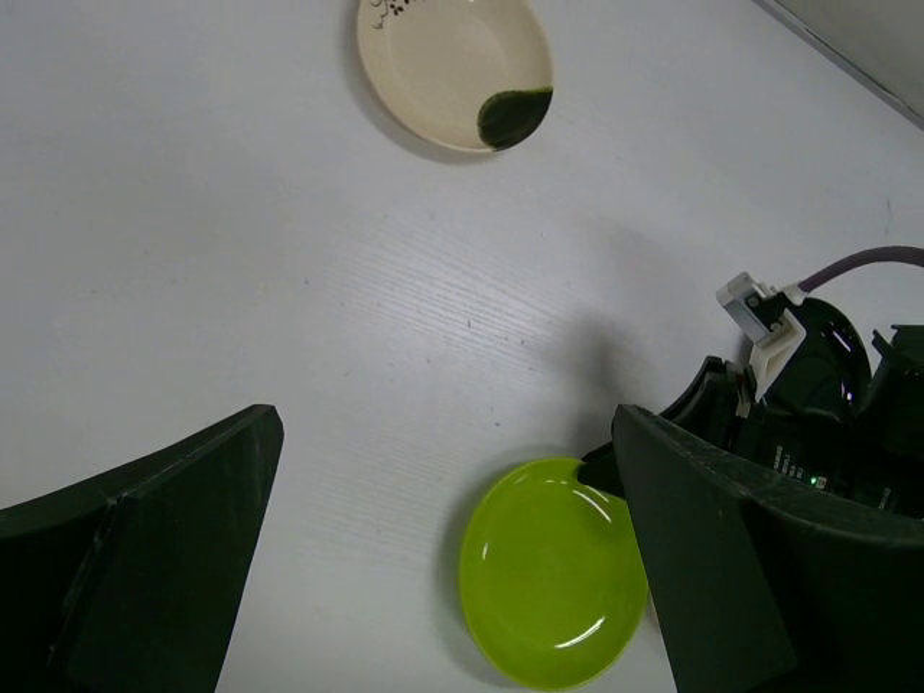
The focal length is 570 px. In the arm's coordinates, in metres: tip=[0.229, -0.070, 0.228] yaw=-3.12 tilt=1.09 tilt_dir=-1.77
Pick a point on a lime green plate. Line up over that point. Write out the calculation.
Lime green plate: pixel (553, 585)
Spot straight below the gripper: (323, 431)
Offset right in the picture ≈ 0.161 m
Offset up in the picture ≈ -0.106 m
Picture right, in the arm's axes = (cos(yaw), sin(yaw)) = (cos(-3.12), sin(-3.12)) = (-1.000, -0.022)
Picture up, in the arm's axes = (-sin(yaw), cos(yaw)) = (0.022, -1.000)
Move = offset right · picture right + offset up · picture up = 0.161 · (-1.000, -0.022) + (-0.106) · (0.022, -1.000) = (-0.163, 0.102) m
Target = tip + move = (0.229, -0.070) + (-0.163, 0.102) = (0.066, 0.032) m
Length of the move = √((-0.163)² + 0.102²) = 0.192 m
Already lined up (within 0.02 m)? 0.192 ≥ 0.02, so no
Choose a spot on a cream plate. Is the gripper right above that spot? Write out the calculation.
Cream plate: pixel (459, 68)
Spot straight below the gripper: (323, 431)
Offset right in the picture ≈ 0.088 m
Offset up in the picture ≈ 0.262 m
Picture right, in the arm's axes = (cos(yaw), sin(yaw)) = (cos(-3.12), sin(-3.12)) = (-1.000, -0.022)
Picture up, in the arm's axes = (-sin(yaw), cos(yaw)) = (0.022, -1.000)
Move = offset right · picture right + offset up · picture up = 0.088 · (-1.000, -0.022) + 0.262 · (0.022, -1.000) = (-0.082, -0.264) m
Target = tip + move = (0.229, -0.070) + (-0.082, -0.264) = (0.147, -0.334) m
Length of the move = √((-0.082)² + (-0.264)²) = 0.276 m
Lined up (within 0.02 m)? 0.276 ≥ 0.02, so no
